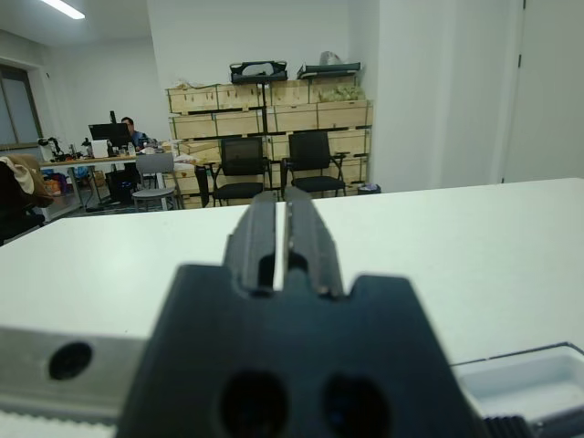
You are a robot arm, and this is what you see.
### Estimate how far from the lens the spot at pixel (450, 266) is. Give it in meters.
0.34 m

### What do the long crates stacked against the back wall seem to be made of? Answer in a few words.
Wood, by the look of it

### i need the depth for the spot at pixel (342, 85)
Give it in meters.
2.56 m

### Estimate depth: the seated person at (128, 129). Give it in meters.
3.11 m

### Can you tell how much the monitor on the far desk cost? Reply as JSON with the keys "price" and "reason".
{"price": null, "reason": "The photo doesn't show what the monitor cost."}

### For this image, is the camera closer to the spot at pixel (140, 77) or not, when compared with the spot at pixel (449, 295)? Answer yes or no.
no

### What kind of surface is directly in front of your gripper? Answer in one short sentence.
It's a broad, plain white tabletop.

